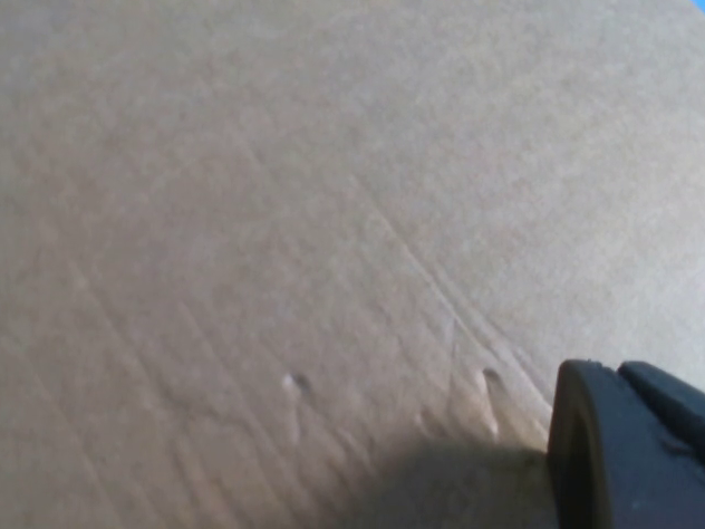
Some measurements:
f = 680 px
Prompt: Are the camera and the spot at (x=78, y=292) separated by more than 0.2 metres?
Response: No.

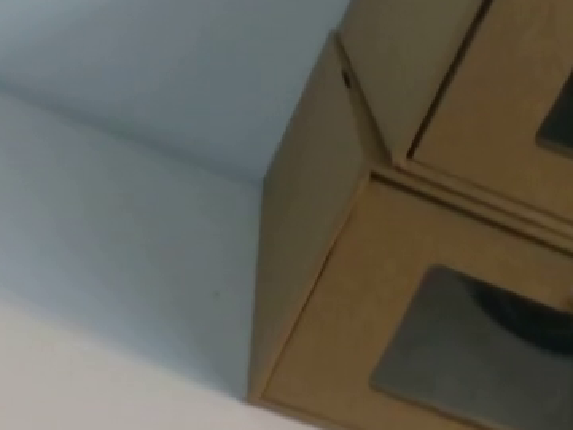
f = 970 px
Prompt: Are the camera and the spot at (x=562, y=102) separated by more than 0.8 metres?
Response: No.

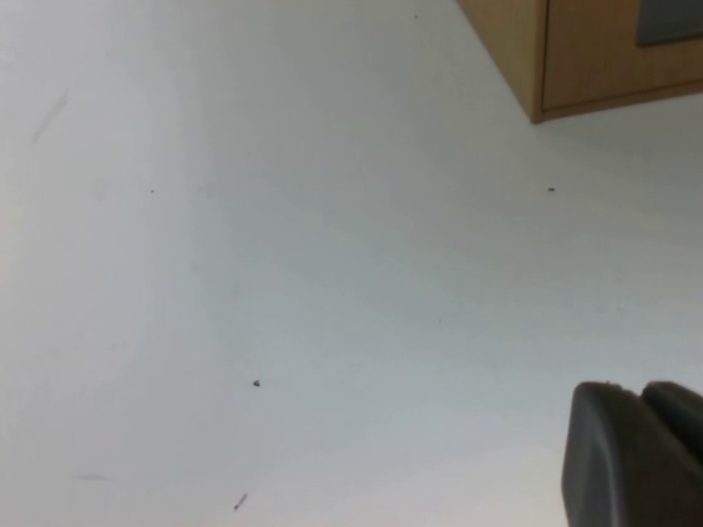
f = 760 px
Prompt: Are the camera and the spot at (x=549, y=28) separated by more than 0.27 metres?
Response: Yes.

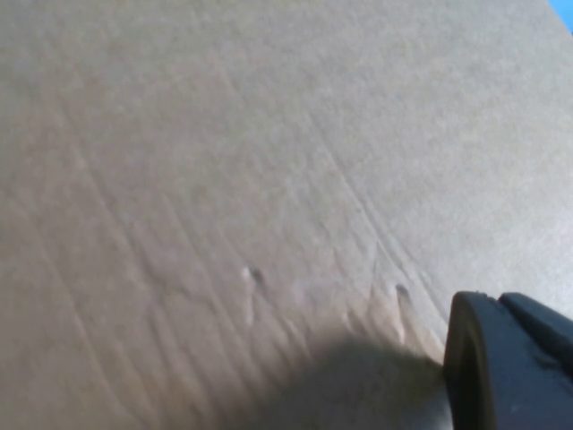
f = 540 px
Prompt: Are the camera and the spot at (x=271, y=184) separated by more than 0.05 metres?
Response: Yes.

